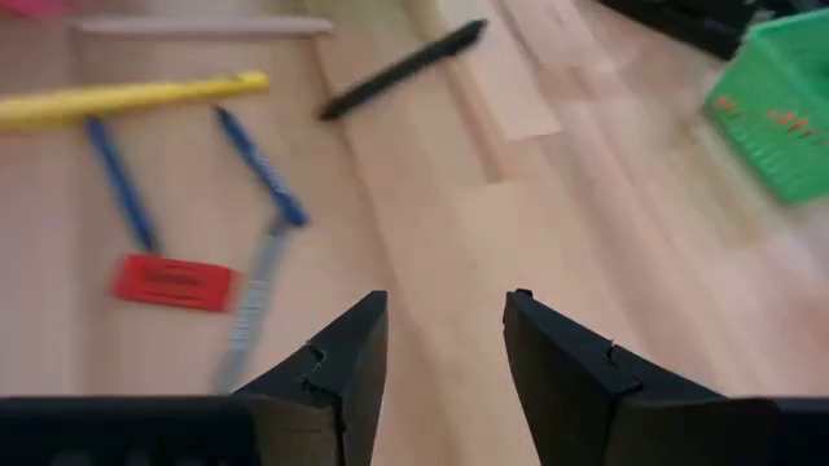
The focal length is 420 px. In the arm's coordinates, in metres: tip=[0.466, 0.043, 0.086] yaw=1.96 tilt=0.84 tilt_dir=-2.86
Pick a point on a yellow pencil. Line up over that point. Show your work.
Yellow pencil: pixel (30, 111)
Going straight down, the gripper lands at: (408, 369)
Offset right in the picture ~ -0.192 m
Offset up in the picture ~ 0.114 m
Picture right, in the arm's axes = (cos(yaw), sin(yaw)) = (cos(1.96), sin(1.96)) = (-0.379, 0.925)
Picture up, in the arm's axes = (-sin(yaw), cos(yaw)) = (-0.925, -0.379)
Move = offset right * picture right + offset up * picture up = -0.192 * (-0.379, 0.925) + 0.114 * (-0.925, -0.379) = (-0.033, -0.221) m
Goal = tip + move = (0.466, 0.043) + (-0.033, -0.221) = (0.433, -0.178) m
Distance to move = sqrt((-0.033)**2 + (-0.221)**2) = 0.223 m
Lined up already (within 0.02 m)? 0.223 >= 0.02, so no
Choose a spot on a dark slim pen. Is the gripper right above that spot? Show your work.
Dark slim pen: pixel (461, 39)
Going straight down, the gripper lands at: (408, 369)
Offset right in the picture ~ 0.032 m
Offset up in the picture ~ 0.214 m
Picture right, in the arm's axes = (cos(yaw), sin(yaw)) = (cos(1.96), sin(1.96)) = (-0.379, 0.925)
Picture up, in the arm's axes = (-sin(yaw), cos(yaw)) = (-0.925, -0.379)
Move = offset right * picture right + offset up * picture up = 0.032 * (-0.379, 0.925) + 0.214 * (-0.925, -0.379) = (-0.210, -0.052) m
Goal = tip + move = (0.466, 0.043) + (-0.210, -0.052) = (0.256, -0.009) m
Distance to move = sqrt((-0.210)**2 + (-0.052)**2) = 0.216 m
Lined up (within 0.02 m)? 0.216 >= 0.02, so no
